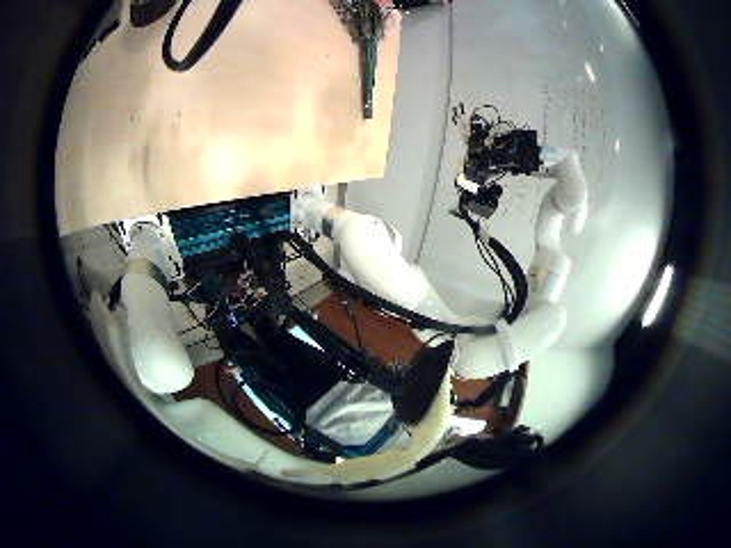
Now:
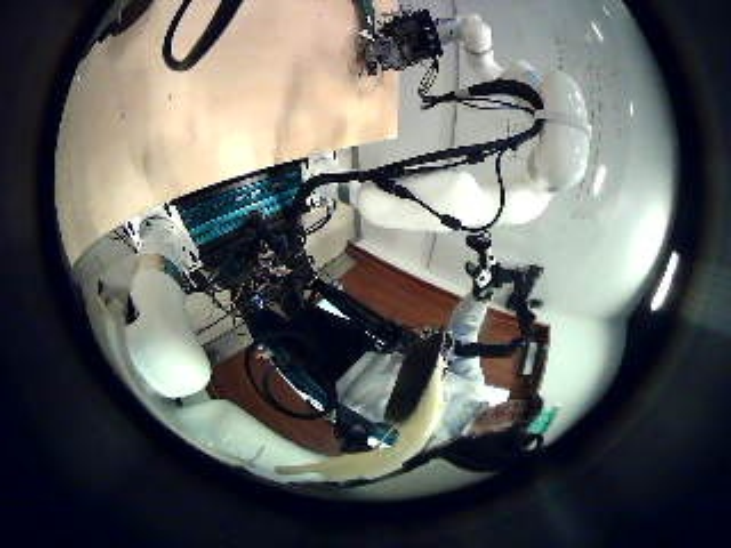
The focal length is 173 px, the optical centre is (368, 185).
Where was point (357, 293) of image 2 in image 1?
[330, 323]
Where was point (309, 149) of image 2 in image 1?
[299, 182]
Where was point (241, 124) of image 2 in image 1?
[240, 152]
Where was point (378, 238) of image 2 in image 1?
[356, 270]
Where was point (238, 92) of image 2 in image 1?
[242, 121]
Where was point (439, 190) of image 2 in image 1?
moved
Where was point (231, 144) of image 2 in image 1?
[229, 169]
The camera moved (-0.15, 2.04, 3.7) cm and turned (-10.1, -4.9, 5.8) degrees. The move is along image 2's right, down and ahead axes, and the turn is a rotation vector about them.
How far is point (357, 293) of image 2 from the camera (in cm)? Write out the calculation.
Match in image 1: (330, 323)
Lens distortion: too large to triangulate
Depth ≈ 146.8 cm
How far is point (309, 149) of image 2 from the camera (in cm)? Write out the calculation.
Match in image 1: (299, 182)
Lens distortion: small
With the camera's turn undone = (299, 182) rotated by (10.1, 4.9, -5.8) degrees = (313, 158)
Parallax in y = 158 − 149 = 9 px, too small to triangulate
Depth ≈ 41.7 cm
